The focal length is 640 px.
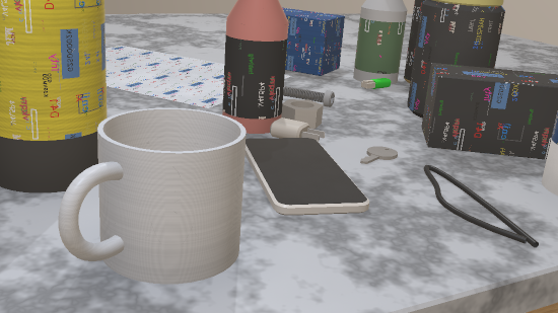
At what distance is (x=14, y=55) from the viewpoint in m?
0.421

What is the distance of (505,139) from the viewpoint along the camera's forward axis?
0.608 m

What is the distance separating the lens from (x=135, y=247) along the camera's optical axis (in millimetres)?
350

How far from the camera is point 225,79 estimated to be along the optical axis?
0.620 metres

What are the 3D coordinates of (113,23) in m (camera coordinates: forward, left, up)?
(1.179, 0.309, 0.247)

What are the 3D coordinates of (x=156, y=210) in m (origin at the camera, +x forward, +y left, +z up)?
(0.339, 0.065, -0.029)

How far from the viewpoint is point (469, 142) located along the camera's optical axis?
2.012 feet

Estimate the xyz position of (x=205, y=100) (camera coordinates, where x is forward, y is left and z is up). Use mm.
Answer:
(721, 84, 63)

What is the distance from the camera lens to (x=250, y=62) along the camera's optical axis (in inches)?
23.49

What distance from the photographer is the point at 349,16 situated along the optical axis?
4.986ft

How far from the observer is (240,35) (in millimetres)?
591

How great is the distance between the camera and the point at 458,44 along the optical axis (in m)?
0.669

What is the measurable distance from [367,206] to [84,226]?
199 millimetres

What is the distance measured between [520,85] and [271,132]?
0.235 meters
